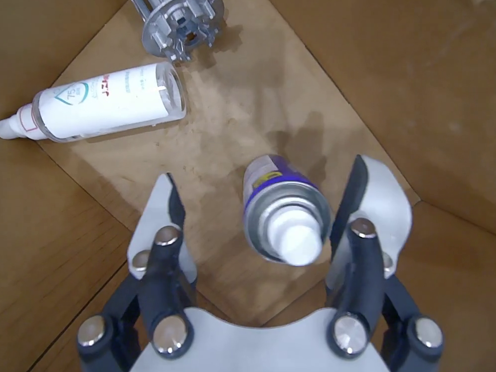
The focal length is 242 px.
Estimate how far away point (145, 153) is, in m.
0.197
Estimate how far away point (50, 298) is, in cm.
13.1
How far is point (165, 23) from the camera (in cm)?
13.4
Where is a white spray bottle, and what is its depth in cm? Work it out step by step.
Position in the image: (104, 102)
Edges: (82, 80), (95, 137)
Size in pixels = √((95 − 82)² + (137 − 80)²) = 58 px
Real size ≈ 4.0 cm
Depth = focal length × real size ÷ size in pixels = 242 × 4.0 ÷ 58 = 16.7 cm
